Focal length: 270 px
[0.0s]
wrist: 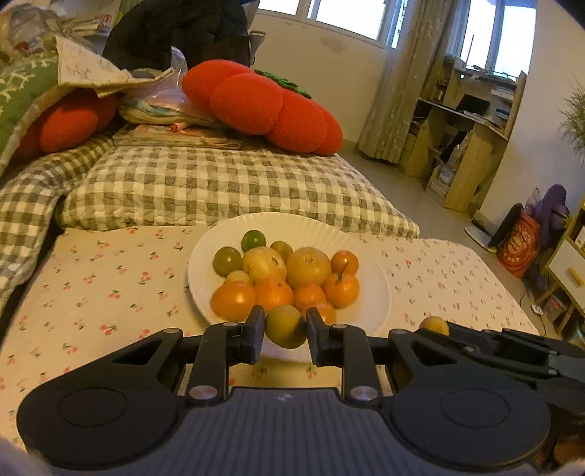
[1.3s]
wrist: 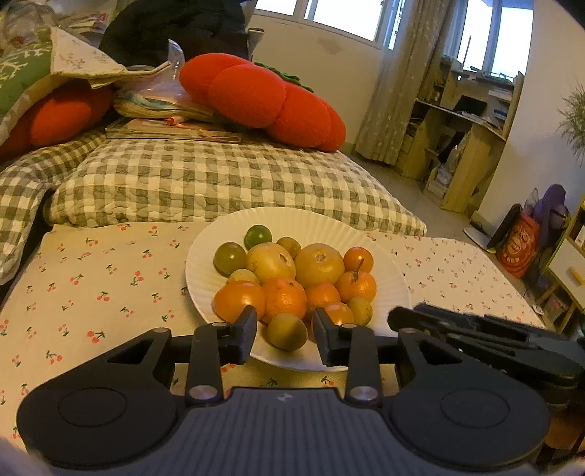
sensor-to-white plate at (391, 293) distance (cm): 24.9
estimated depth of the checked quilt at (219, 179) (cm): 33.7
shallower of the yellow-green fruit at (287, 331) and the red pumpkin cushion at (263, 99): yellow-green fruit
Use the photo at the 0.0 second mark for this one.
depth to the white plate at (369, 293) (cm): 28.0
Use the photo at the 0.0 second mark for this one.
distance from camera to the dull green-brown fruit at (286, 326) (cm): 13.7
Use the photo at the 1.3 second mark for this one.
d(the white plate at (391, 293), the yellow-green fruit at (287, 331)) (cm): 12.4
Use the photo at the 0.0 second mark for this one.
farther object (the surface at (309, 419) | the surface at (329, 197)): surface at (329, 197)
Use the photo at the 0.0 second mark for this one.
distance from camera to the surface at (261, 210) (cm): 38.4
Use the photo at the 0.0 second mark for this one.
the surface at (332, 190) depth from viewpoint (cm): 42.7
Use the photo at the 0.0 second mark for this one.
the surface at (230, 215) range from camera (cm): 37.3
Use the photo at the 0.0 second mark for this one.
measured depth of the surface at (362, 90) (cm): 202.1
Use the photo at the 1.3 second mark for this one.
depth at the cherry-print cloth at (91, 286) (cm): 21.9
